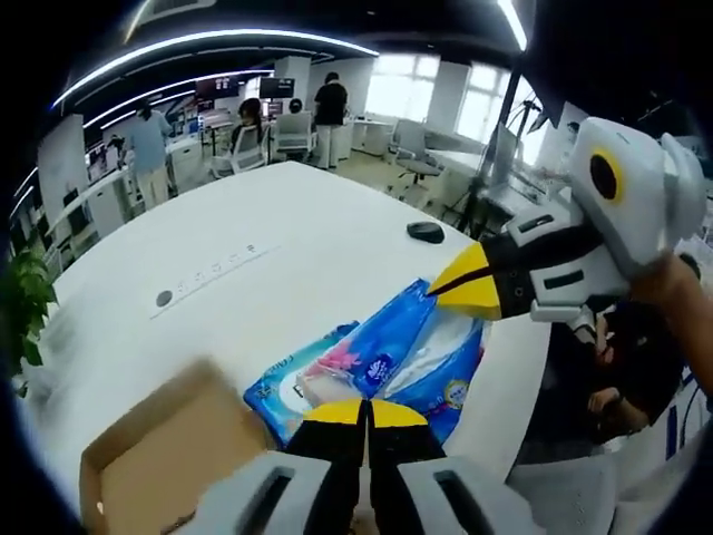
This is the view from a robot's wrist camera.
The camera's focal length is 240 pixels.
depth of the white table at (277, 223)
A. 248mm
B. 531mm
B. 531mm
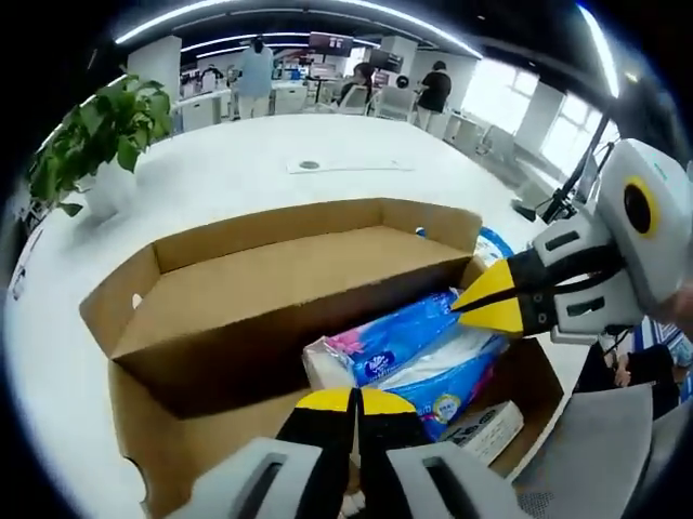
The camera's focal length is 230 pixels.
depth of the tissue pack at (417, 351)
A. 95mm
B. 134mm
B. 134mm
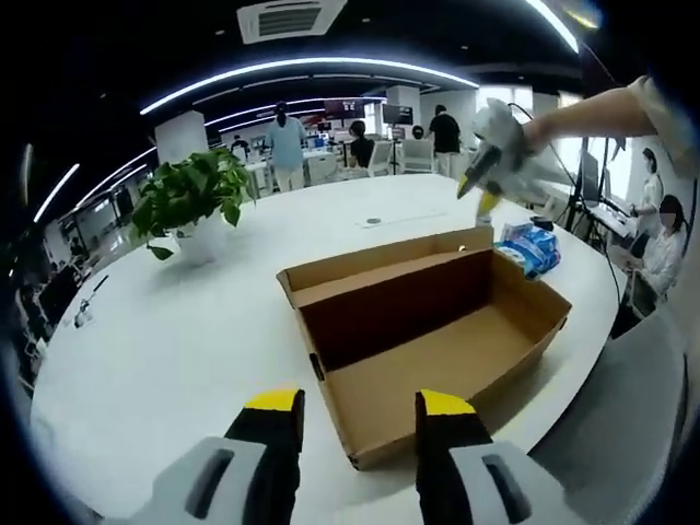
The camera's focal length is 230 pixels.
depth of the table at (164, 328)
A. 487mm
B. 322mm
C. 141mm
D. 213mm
B. 322mm
